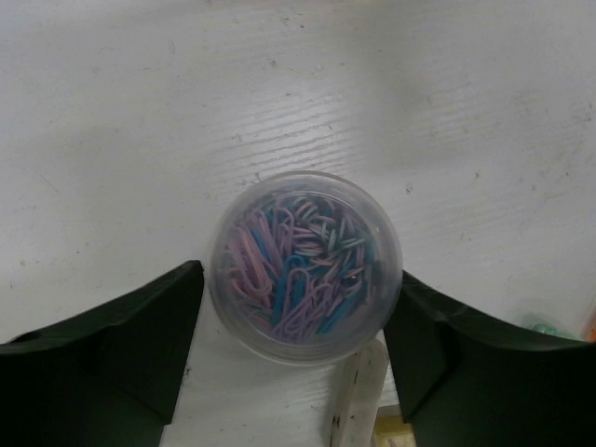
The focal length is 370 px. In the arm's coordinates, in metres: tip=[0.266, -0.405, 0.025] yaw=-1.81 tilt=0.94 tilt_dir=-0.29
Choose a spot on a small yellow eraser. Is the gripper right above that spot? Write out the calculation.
Small yellow eraser: at (392, 432)
Where the gripper would land: (286, 268)
Offset right in the image ≈ 0.045 m
Offset up in the image ≈ -0.071 m
Image right, in the arm's axes = (cos(yaw), sin(yaw)) = (cos(-1.81), sin(-1.81)) = (-0.237, -0.972)
Image up, in the arm's axes = (-sin(yaw), cos(yaw)) = (0.972, -0.237)
Move = offset right × image right + offset up × image up = 0.045 × (-0.237, -0.972) + (-0.071) × (0.972, -0.237) = (-0.080, -0.027) m
Target = tip + move = (0.266, -0.405) + (-0.080, -0.027) = (0.186, -0.432) m
Distance to move = √((-0.080)² + (-0.027)²) = 0.084 m
Lined up (within 0.02 m)? 0.084 ≥ 0.02, so no
